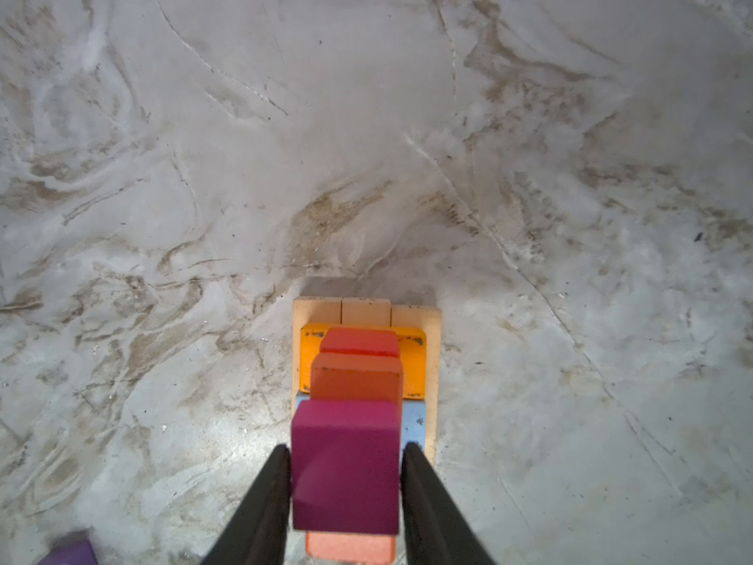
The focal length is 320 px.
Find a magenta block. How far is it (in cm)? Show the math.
Position in the image: (345, 434)
Edges: (291, 466), (398, 468)
Size in pixels = √((398 − 291)² + (468 − 466)²) = 107 px
Physical size ≈ 2.9 cm
Depth = focal length × physical size ÷ size in pixels = 320 × 2.9 ÷ 107 = 8.7 cm
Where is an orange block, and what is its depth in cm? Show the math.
Position in the image: (348, 377)
Edges: (311, 376), (403, 384)
Size in pixels = √((403 − 311)² + (384 − 376)²) = 92 px
Physical size ≈ 2.9 cm
Depth = focal length × physical size ÷ size in pixels = 320 × 2.9 ÷ 92 = 10.1 cm
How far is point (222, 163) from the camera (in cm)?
17.3
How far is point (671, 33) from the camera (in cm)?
15.2
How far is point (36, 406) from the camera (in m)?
0.192
